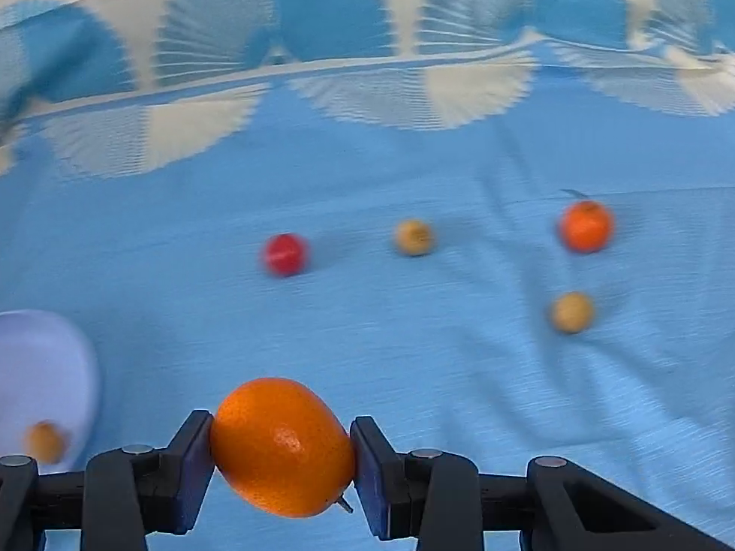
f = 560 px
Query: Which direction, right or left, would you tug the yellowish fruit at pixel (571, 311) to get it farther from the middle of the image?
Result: right
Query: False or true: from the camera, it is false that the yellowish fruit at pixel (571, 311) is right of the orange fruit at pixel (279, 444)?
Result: false
